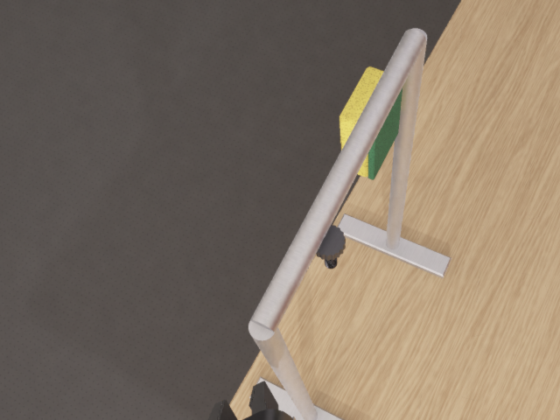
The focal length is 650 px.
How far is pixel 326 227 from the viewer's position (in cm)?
44.4

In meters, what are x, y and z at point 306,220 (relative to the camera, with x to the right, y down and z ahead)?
(0.018, 0.007, 0.445)

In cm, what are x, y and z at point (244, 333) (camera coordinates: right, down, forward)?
(-8.5, 29.8, 156.7)

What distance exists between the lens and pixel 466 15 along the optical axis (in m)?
1.059

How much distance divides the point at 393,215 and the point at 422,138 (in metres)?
0.226

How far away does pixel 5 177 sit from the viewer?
6.023 ft

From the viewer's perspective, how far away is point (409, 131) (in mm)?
616

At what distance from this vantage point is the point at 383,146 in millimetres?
557

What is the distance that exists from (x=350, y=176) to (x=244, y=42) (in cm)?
156.6

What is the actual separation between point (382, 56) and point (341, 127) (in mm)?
1412

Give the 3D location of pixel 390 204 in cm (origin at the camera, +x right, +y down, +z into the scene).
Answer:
(13.1, -0.7, 77.1)

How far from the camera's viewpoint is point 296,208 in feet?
5.548

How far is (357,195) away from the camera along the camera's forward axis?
0.945 metres

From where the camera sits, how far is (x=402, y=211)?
783mm

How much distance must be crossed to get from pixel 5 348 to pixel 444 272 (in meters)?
1.202

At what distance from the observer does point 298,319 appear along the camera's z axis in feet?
2.880

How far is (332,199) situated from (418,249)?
46.9cm

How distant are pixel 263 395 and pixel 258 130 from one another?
4.589 ft

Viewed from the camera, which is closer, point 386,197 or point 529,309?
point 529,309
